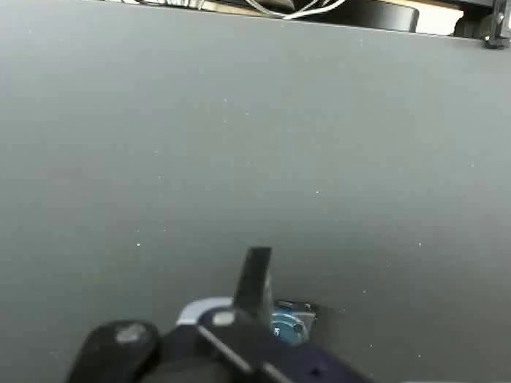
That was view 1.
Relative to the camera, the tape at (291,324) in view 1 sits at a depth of 49 cm.
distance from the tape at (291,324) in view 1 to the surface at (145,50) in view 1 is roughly 28 cm
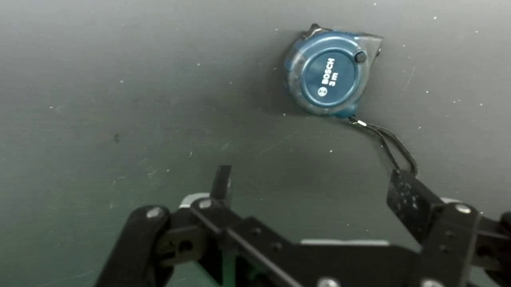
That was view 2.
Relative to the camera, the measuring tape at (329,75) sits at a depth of 21 cm.
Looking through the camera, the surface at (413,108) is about 25 cm away.
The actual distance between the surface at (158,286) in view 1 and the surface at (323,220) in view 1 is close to 17 cm.
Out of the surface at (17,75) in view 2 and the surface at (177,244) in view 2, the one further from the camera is the surface at (17,75) in view 2.
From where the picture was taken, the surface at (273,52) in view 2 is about 23 cm away.
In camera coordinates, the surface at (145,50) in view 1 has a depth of 49 cm.
